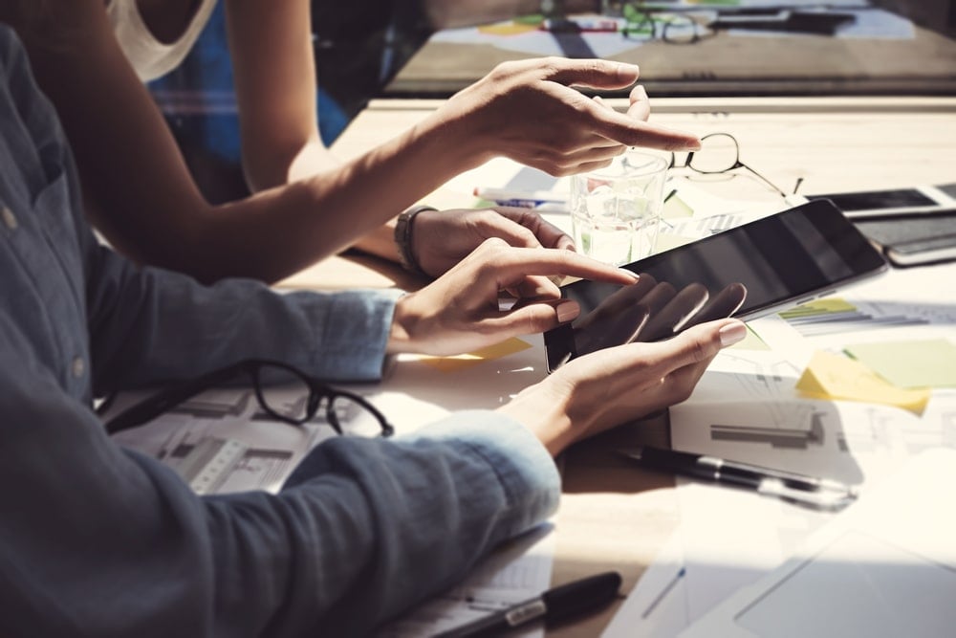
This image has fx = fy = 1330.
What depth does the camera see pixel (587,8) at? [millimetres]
1052 millimetres

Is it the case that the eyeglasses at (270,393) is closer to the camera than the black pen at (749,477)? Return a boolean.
false

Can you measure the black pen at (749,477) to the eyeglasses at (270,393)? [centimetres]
30.2 centimetres

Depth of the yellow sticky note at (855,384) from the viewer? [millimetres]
804 millimetres

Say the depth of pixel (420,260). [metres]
0.957 metres

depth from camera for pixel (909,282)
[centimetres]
93.0 centimetres

